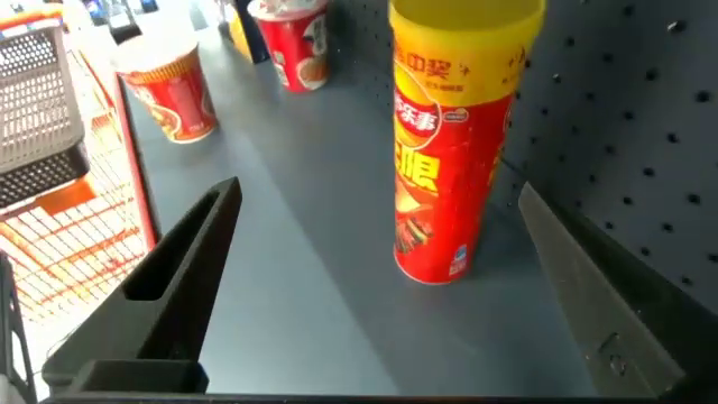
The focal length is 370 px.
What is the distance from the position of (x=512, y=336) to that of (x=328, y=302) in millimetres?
146

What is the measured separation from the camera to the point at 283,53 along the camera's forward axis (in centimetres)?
47.2

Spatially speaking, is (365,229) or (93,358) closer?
(93,358)

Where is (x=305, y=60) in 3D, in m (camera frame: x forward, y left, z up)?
(0.481, 0.065, 0.182)

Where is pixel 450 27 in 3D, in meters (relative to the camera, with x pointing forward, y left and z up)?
(0.152, -0.039, 0.071)

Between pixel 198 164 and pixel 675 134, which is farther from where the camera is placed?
pixel 198 164

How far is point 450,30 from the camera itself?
5.89 inches

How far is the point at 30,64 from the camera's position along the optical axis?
0.91 m

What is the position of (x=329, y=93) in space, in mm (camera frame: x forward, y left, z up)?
(525, 37, 151)

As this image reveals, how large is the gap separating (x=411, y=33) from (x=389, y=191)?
0.24 m

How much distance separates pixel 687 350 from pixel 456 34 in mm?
126

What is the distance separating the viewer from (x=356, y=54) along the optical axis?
478mm

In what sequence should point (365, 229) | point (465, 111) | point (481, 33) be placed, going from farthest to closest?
point (365, 229)
point (465, 111)
point (481, 33)

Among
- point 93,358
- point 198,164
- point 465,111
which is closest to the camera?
point 93,358

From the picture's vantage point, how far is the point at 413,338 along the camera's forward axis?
28.7 centimetres

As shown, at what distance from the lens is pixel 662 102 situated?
195mm

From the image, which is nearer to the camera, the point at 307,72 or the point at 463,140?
the point at 463,140

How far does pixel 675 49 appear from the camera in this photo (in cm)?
18.1

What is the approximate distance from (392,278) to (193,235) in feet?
0.80

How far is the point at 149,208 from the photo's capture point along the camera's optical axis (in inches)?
16.14

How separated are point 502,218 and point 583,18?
7.22 inches

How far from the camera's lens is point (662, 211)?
21.9 cm

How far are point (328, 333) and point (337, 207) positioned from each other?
0.433 ft
